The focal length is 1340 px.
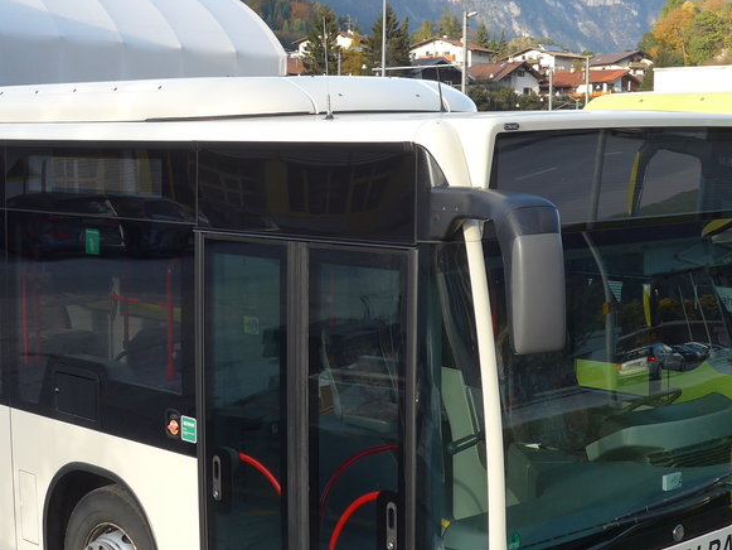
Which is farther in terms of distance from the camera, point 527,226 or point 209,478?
point 209,478

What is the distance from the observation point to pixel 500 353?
4.74 metres

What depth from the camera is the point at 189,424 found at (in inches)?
235

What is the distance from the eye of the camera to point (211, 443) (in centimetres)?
584

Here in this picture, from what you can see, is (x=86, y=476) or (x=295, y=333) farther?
(x=86, y=476)

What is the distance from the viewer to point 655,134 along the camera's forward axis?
5535mm

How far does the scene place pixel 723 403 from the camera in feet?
18.8

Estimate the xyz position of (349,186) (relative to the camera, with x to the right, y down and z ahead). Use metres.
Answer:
(-0.06, -0.35, 5.20)

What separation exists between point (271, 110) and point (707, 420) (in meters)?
2.52

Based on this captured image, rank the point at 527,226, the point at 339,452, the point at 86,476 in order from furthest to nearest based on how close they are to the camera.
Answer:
the point at 86,476 > the point at 339,452 > the point at 527,226

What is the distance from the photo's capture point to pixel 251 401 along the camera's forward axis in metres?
5.65

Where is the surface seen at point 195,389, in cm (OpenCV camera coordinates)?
(-75, 51, 591)

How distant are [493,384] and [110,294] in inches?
96.5

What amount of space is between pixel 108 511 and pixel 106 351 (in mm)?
794

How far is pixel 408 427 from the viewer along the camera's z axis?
16.0ft

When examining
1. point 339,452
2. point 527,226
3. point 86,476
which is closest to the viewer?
point 527,226

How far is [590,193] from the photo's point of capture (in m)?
5.20

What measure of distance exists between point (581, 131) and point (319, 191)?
3.47 ft

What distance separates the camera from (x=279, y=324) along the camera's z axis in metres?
5.51

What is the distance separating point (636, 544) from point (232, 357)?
72.8 inches

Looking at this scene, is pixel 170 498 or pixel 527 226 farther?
pixel 170 498

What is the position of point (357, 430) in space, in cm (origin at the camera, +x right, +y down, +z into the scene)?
(-3, 60, 514)

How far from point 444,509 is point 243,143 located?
1882 millimetres
